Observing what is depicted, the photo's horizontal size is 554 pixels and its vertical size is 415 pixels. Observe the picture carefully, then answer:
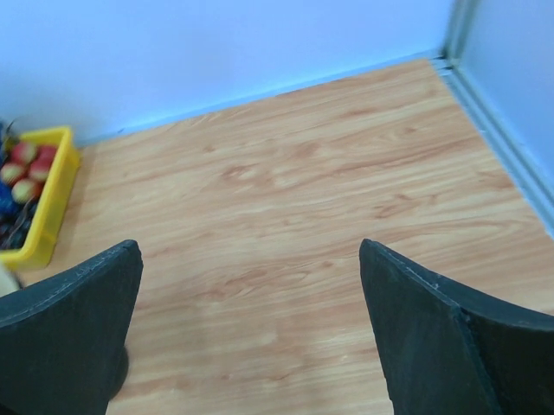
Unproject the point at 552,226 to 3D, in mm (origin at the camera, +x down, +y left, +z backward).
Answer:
(24, -337, -477)

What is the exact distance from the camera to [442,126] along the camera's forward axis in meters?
0.57

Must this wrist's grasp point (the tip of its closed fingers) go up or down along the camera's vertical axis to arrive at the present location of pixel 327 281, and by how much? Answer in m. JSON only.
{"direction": "down", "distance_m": 0.074}

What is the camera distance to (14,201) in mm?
540

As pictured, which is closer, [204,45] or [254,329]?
[254,329]

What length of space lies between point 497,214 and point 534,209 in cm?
4.5

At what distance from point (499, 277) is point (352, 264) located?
0.16m

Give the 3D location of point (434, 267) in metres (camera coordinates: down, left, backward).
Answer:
(0.072, -0.188, -0.458)

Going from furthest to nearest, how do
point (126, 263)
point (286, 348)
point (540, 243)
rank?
point (540, 243)
point (286, 348)
point (126, 263)

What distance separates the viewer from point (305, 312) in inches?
17.66

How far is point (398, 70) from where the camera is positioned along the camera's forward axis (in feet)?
2.14

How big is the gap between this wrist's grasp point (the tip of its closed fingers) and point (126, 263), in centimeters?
4.2

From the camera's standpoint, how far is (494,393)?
70 millimetres

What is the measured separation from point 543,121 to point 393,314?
549 mm

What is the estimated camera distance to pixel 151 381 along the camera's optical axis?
42.6 centimetres

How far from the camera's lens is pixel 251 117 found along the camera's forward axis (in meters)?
0.64

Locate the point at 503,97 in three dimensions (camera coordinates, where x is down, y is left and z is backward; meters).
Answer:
(-0.171, -0.349, -0.595)

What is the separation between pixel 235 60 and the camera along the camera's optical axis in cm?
61.9

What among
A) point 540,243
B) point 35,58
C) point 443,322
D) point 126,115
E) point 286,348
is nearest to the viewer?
point 443,322

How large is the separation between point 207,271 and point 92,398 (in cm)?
39.6

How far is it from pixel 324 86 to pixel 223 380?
0.49 meters

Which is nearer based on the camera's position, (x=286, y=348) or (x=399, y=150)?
(x=286, y=348)

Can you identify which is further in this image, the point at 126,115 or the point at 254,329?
the point at 126,115

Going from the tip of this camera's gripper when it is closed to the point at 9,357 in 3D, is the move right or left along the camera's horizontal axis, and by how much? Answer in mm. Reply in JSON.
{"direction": "left", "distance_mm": 34}

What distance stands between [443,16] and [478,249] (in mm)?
409

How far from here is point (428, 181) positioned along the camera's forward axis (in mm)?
523

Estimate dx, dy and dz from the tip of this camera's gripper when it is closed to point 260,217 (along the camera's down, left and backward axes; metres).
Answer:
(-0.003, 0.008, -0.380)
